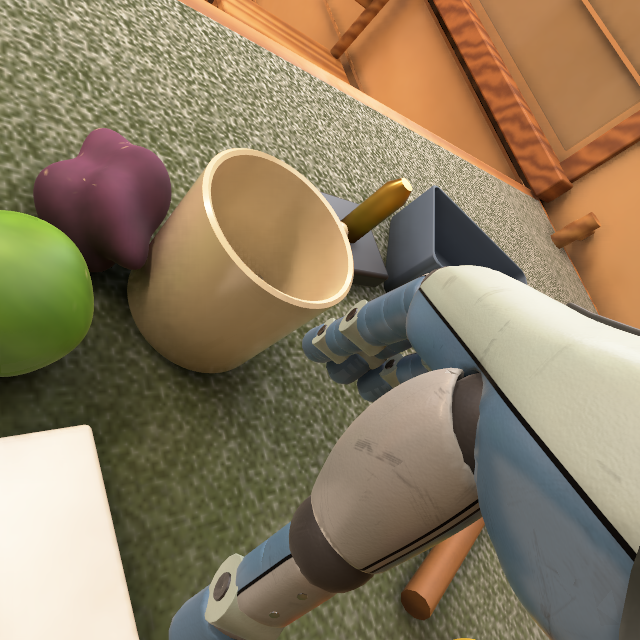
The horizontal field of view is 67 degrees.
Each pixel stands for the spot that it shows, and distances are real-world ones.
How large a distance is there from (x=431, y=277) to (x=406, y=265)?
31.6 cm

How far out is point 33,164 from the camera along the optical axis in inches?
10.18

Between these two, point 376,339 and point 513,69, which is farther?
point 513,69

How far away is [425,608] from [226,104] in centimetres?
39.8

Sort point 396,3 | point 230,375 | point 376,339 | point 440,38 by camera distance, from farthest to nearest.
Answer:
point 396,3 → point 440,38 → point 230,375 → point 376,339

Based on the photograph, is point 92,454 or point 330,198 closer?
point 92,454

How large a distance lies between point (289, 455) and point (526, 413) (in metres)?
0.238

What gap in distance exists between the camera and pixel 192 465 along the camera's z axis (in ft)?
0.797

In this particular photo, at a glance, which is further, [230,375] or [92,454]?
[230,375]

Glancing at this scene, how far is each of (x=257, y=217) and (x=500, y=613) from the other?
1.078 ft

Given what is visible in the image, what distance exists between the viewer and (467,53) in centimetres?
112.5

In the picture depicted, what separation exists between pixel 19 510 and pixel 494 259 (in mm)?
486

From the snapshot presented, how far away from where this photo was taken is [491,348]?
0.078 metres

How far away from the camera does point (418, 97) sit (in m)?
1.297

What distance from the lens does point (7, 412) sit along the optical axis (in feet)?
0.655

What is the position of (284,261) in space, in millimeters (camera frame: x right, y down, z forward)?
(-22, -35, 291)

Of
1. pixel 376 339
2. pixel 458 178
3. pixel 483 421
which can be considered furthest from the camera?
pixel 458 178

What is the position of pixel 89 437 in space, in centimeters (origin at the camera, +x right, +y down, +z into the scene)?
(-9.7, 4.9, 20.2)

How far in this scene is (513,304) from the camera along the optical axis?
8.5 centimetres

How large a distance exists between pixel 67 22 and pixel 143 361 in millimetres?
246

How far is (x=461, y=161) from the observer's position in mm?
769

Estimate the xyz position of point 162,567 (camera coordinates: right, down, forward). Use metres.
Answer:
(-0.070, 0.110, 0.213)

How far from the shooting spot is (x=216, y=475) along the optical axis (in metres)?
0.249
